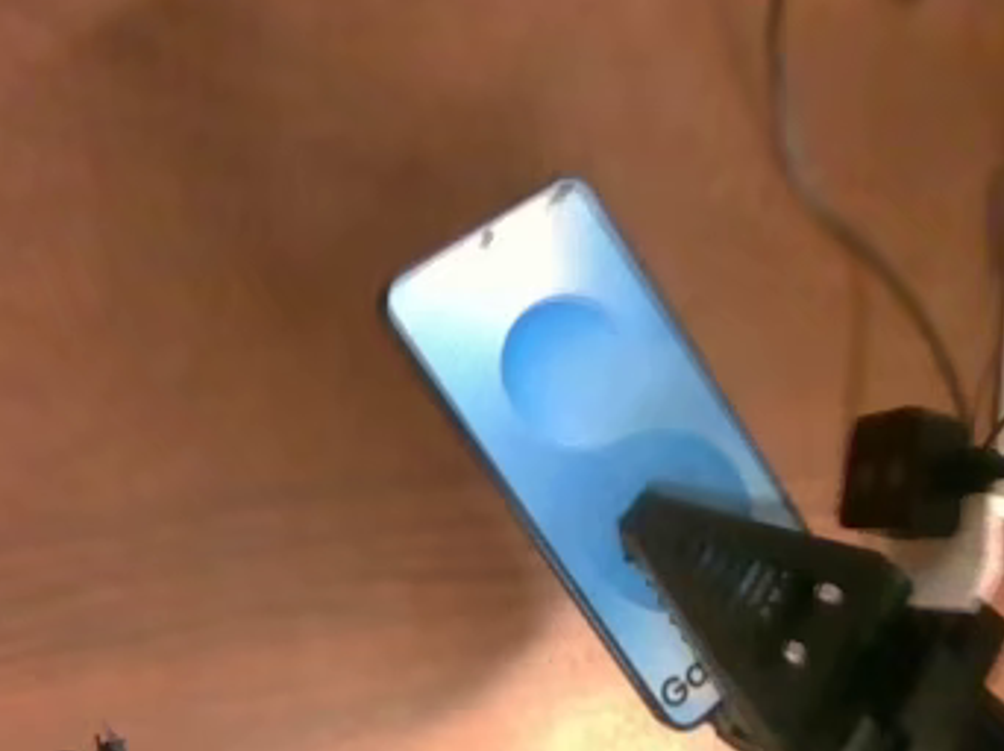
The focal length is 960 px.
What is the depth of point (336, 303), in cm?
34.4
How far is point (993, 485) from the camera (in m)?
0.31
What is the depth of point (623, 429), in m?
0.28
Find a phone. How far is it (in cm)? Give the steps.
Pixel: (535, 327)
Edge pixels: (520, 519), (718, 388)
Size in pixels = √((718 − 520)² + (519 − 388)²) = 237 px
Real size ≈ 7.3 cm
Depth = focal length × real size / size in pixels = 960 × 7.3 / 237 = 29.6 cm
